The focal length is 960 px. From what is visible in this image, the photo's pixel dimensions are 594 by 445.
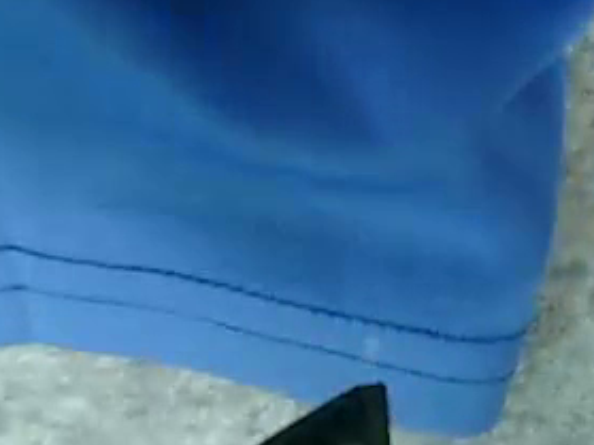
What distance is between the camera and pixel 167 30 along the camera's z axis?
0.128 meters

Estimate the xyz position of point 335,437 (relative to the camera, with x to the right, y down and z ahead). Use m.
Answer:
(0.005, 0.027, 0.121)

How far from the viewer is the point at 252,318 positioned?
0.144 meters

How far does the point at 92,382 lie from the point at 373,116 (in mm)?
72

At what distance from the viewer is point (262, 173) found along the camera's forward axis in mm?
135

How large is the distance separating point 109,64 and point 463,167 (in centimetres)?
4.8

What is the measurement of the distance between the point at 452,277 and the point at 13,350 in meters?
0.075

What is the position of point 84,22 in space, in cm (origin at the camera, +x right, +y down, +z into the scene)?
(-2.6, -2.5, 12.8)

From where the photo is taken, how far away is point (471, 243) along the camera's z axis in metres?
0.132

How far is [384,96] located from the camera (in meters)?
0.126

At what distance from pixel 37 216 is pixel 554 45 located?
0.248ft

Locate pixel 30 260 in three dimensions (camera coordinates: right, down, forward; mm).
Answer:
(-38, 6, 145)

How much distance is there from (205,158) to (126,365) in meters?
0.046

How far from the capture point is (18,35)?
0.131 meters

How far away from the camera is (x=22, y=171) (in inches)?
5.52

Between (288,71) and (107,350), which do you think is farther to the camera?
(107,350)

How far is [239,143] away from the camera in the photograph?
13.1 cm

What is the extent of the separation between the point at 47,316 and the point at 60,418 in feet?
0.095

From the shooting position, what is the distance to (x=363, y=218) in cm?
13.5

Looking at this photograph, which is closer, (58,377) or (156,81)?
(156,81)
